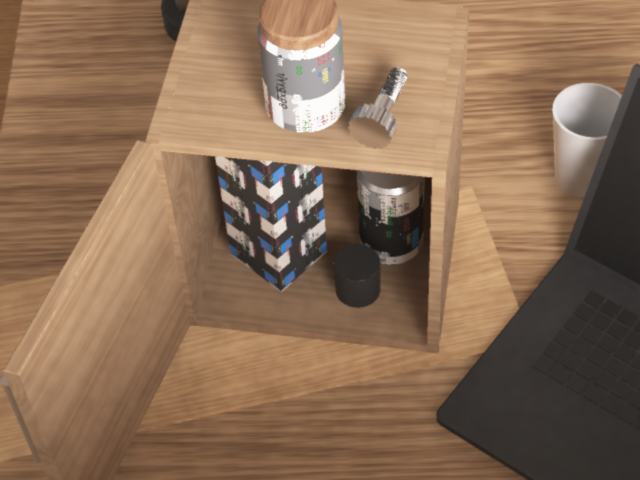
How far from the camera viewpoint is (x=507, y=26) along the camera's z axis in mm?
1672

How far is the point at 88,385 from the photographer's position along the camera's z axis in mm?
1210

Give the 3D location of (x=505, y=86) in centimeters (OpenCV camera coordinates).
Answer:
(21.2, -17.5, 161.4)

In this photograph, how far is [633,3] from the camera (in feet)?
5.53

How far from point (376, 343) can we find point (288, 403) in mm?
107

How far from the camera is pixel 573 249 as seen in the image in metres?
1.45

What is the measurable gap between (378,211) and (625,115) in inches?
10.02

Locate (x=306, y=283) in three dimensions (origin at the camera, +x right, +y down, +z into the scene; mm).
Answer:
(-14, 44, 1443)

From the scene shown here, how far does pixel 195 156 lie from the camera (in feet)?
4.42

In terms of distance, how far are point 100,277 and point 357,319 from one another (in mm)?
329

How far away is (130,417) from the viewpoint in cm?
133.0

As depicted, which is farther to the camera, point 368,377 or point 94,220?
point 368,377

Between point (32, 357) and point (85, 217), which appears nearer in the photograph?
point (32, 357)

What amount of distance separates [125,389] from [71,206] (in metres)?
0.31

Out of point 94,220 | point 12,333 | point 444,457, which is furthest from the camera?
point 12,333

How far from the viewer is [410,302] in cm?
142.3

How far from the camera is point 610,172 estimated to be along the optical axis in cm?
139.0
